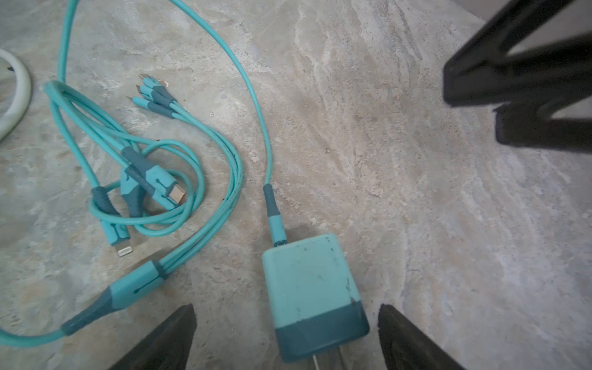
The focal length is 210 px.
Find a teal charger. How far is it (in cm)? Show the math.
Position in the image: (315, 301)
Edges: (271, 308), (354, 282)
Size in pixels = sqrt((354 - 271)^2 + (308 - 282)^2) = 87 px
Physical size: about 4.0 cm
Depth = focal length * physical size / size in pixels = 210 * 4.0 / 87 = 9.7 cm
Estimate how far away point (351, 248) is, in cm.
12.9
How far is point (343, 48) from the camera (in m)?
0.205
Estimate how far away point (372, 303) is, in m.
0.117
